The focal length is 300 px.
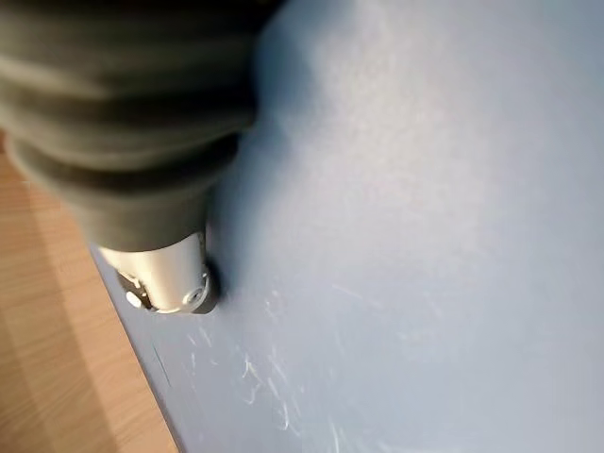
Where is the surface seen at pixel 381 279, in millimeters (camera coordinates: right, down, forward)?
(21, 9, 66)

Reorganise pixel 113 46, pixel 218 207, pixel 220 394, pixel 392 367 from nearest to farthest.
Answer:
pixel 113 46, pixel 392 367, pixel 218 207, pixel 220 394

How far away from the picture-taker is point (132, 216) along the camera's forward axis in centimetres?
7.4

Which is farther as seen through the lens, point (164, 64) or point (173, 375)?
point (173, 375)

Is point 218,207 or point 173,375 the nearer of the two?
point 218,207

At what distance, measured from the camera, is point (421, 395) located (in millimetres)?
69

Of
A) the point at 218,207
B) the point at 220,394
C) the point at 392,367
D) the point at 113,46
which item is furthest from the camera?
the point at 220,394

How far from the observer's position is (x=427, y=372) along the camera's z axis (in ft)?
0.217

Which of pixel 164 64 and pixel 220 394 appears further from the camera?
pixel 220 394

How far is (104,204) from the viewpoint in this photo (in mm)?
69

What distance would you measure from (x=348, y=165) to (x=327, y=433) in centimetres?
9.0

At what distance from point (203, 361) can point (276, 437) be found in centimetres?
5.0

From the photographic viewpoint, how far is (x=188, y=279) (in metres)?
0.100

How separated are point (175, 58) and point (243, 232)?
0.050m

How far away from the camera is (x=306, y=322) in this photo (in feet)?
0.289

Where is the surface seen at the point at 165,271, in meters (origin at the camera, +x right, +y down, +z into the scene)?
(-0.038, 0.009, 0.093)

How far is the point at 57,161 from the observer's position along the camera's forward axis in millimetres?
64

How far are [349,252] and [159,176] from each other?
0.047 metres

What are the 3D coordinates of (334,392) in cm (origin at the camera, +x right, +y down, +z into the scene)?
(1.4, 4.5, 9.0)

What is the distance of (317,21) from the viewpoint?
0.185 feet

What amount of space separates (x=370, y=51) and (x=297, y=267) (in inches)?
2.06

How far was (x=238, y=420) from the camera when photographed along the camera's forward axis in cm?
14.6

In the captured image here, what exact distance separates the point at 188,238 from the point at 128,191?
0.086 ft
